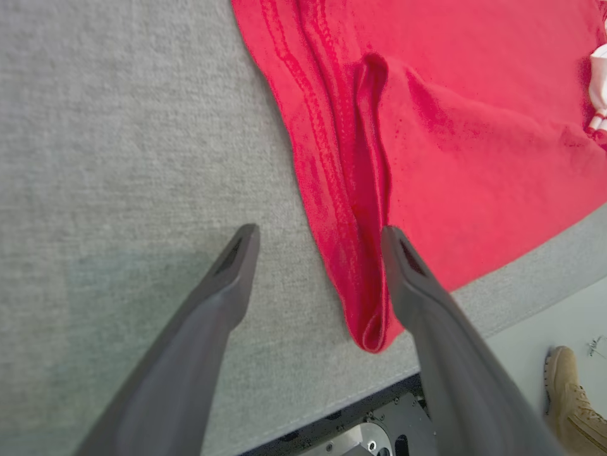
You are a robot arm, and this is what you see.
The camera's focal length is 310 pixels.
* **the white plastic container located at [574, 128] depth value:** not in frame
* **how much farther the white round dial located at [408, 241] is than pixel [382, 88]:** not visible
